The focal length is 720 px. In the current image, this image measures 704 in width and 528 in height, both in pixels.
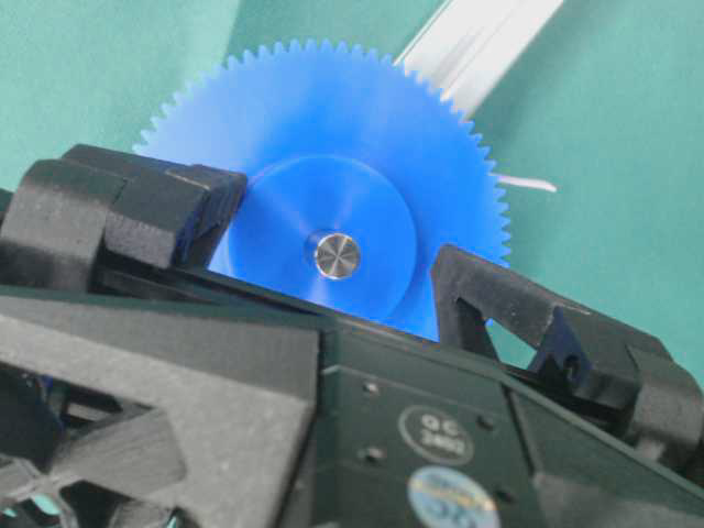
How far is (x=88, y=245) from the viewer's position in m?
0.12

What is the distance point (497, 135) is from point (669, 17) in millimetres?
66

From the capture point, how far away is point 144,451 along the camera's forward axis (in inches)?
3.63

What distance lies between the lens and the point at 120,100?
0.22m

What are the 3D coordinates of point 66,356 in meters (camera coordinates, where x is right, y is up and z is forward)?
(-0.036, -0.011, 0.091)

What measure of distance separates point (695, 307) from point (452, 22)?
127 mm

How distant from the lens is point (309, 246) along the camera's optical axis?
0.561ft

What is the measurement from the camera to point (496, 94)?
22.5 centimetres

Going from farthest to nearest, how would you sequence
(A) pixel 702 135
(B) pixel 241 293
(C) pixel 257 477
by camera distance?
1. (A) pixel 702 135
2. (B) pixel 241 293
3. (C) pixel 257 477

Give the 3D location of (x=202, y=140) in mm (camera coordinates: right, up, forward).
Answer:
(-36, 33, 178)

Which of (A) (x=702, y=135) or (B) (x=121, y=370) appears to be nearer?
(B) (x=121, y=370)

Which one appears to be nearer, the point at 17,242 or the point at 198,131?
the point at 17,242

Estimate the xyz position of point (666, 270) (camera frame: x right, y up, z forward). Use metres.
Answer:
(0.106, 0.001, 0.238)

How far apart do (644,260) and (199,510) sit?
0.19m

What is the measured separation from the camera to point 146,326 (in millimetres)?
95

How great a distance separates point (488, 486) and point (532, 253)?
0.16 meters

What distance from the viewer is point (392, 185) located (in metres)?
0.18

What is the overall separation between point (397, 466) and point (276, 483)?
0.02 meters

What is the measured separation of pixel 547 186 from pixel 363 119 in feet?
0.27

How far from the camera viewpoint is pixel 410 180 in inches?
7.07

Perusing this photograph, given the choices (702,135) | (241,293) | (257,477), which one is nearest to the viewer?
(257,477)

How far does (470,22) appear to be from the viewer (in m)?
0.21
